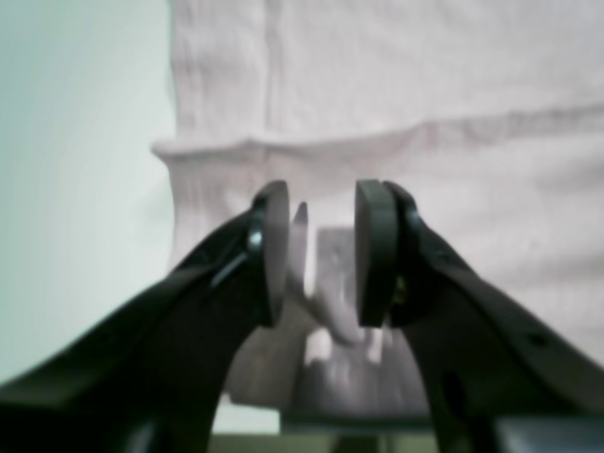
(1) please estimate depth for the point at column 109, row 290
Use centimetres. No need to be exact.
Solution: Approximately 20 centimetres.
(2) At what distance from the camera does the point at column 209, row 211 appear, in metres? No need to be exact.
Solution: Estimated at 0.19 metres.
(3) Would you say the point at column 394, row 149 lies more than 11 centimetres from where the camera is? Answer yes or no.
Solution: yes
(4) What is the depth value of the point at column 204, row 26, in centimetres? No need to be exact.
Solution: It's about 20 centimetres away.
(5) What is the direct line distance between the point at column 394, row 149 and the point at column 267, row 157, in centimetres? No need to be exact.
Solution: Around 6 centimetres, point to point.
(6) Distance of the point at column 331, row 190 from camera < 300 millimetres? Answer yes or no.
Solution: yes
